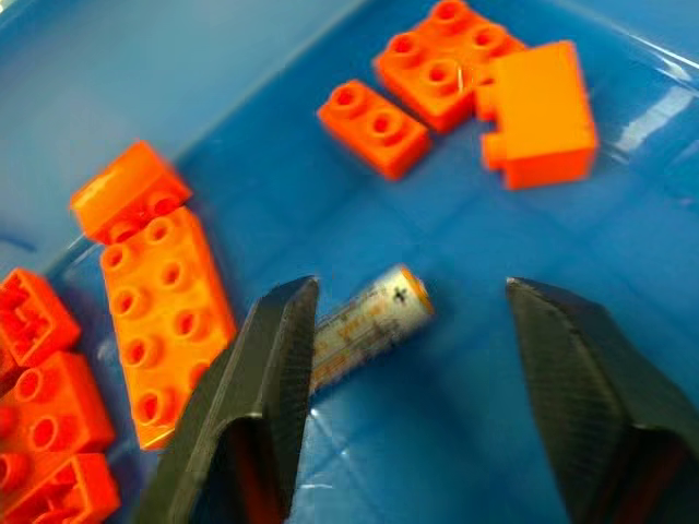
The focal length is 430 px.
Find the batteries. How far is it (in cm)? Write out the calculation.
Pixel: (366, 321)
Endpoints: (344, 307), (377, 354)
Span in the image = √((377 - 344)² + (354 - 307)²) = 57 px
True span ≈ 1.4 cm
Distance from the camera = focal length · true span / span in the image = 430 · 1.4 / 57 = 10.6 cm
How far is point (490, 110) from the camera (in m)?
0.120
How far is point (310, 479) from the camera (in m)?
0.106
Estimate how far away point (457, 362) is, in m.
0.105
